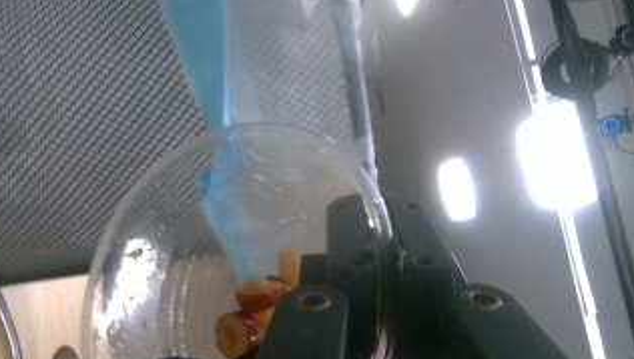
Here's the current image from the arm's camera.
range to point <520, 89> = 2.23 meters
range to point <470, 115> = 2.53 meters
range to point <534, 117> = 2.17 meters
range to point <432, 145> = 2.81 meters
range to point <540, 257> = 2.23 meters
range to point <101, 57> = 0.19 meters
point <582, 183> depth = 2.02 meters
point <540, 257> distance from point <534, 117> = 0.73 meters
